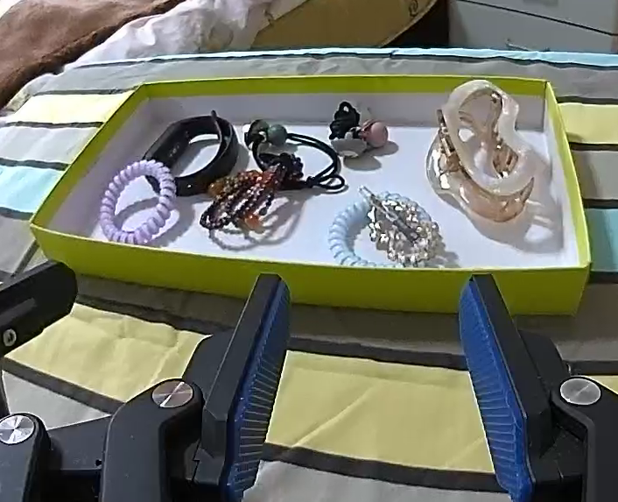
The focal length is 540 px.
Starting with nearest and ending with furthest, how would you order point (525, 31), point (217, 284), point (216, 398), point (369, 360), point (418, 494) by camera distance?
point (216, 398) → point (418, 494) → point (369, 360) → point (217, 284) → point (525, 31)

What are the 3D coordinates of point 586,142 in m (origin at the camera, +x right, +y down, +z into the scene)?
(0.170, -0.062, 0.294)

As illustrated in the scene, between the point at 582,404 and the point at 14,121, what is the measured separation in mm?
494

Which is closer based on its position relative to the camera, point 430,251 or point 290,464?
point 290,464

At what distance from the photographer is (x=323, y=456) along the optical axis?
19.9cm

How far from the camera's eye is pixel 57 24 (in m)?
0.701

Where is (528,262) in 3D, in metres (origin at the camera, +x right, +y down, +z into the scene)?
(0.103, 0.008, 0.242)

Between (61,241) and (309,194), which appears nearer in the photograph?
(61,241)

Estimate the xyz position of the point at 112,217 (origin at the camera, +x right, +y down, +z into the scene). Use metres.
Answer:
(-0.115, -0.016, 0.301)

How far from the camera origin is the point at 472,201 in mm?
251

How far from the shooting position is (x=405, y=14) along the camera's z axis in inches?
38.75

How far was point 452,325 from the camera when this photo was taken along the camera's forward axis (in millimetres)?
229

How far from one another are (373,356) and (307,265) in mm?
48

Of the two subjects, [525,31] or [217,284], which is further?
[525,31]

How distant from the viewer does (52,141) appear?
1.293 feet

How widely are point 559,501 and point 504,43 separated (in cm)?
110.8

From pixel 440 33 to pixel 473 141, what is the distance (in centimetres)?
99.0

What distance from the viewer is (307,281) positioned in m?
0.232

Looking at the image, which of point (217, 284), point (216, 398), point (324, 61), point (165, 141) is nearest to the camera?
point (216, 398)

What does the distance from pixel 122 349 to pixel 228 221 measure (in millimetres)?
88

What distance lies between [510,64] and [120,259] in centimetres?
30.4

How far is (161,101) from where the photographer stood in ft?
1.202

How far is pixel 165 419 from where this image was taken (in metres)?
0.079
